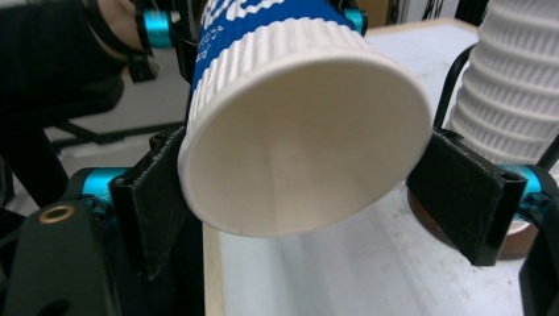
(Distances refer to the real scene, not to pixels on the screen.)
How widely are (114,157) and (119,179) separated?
1.531m

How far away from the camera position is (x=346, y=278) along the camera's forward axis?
0.693 feet

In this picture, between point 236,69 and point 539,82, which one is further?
point 539,82

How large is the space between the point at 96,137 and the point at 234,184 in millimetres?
1641

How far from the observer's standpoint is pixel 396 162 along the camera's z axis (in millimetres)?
93

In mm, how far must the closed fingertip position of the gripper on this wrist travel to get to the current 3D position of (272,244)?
144

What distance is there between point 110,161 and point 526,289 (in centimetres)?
157.3

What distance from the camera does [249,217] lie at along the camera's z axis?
0.317ft

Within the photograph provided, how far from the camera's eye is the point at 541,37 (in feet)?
0.445

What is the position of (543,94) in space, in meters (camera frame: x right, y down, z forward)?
(0.135, -0.032, 0.145)

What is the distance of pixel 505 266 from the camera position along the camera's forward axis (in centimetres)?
20.7

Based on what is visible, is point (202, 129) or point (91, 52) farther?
point (91, 52)

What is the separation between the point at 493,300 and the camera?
7.51 inches

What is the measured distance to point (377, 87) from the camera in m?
0.071

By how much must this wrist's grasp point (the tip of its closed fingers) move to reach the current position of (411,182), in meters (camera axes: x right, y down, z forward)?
(0.041, 0.003, -0.005)

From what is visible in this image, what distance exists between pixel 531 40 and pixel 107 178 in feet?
0.631

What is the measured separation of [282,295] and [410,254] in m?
0.103

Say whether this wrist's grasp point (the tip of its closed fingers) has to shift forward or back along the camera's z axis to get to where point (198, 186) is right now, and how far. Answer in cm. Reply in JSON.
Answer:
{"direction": "back", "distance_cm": 3.0}

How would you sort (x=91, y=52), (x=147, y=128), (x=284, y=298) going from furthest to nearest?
(x=147, y=128) > (x=91, y=52) > (x=284, y=298)

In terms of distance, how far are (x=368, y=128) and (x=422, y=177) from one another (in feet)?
0.105

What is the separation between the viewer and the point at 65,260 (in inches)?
2.05

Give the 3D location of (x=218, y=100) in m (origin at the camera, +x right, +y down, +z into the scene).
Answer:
(-0.014, -0.013, 0.065)

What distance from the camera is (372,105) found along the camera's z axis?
0.252 ft

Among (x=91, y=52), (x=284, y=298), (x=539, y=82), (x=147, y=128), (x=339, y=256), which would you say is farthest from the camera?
(x=147, y=128)

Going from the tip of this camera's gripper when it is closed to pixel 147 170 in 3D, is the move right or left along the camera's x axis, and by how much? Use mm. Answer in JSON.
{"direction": "left", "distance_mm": 43}

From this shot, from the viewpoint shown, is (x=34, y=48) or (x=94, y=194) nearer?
(x=94, y=194)

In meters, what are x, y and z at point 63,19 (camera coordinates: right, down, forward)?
(-0.192, -0.124, 0.254)
